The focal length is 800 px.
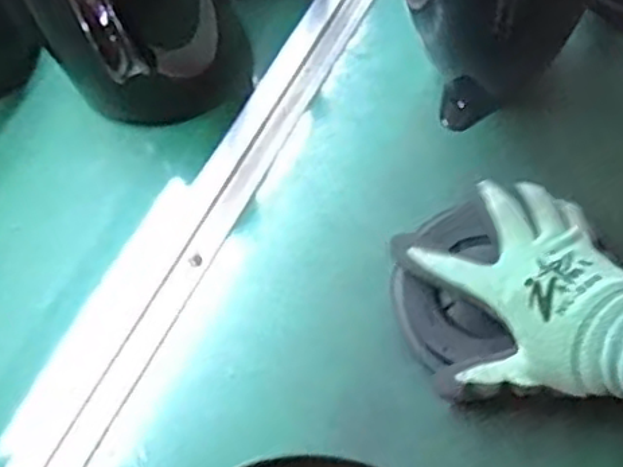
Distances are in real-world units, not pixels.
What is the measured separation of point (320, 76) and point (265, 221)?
4.85 inches

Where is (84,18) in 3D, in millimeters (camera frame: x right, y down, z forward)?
(-121, -119, 462)

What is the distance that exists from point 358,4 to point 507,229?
0.24 m

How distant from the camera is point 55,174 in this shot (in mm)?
624

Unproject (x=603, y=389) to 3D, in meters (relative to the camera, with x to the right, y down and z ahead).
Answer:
(0.163, 0.087, 0.429)

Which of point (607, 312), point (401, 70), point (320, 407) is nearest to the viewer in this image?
point (607, 312)

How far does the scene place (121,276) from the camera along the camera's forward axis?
588mm

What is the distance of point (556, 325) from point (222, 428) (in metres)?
0.23

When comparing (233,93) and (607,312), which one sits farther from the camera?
(233,93)

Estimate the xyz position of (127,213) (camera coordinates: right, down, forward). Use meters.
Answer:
(-0.129, -0.015, 0.611)

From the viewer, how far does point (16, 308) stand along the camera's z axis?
0.59 meters

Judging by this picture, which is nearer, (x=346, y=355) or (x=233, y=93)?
(x=346, y=355)

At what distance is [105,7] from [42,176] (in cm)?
20.1

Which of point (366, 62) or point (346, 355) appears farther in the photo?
point (366, 62)

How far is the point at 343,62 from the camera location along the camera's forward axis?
0.62 m

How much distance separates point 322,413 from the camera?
533 millimetres

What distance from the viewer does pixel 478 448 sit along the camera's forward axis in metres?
0.51

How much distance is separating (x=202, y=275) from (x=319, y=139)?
13.1 cm

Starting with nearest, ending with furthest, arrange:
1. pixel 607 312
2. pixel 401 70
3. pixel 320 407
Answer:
pixel 607 312
pixel 320 407
pixel 401 70

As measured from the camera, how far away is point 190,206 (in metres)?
0.60

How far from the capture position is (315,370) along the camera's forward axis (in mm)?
544

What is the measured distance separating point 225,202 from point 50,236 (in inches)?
4.84

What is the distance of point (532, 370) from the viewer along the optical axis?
0.46 meters
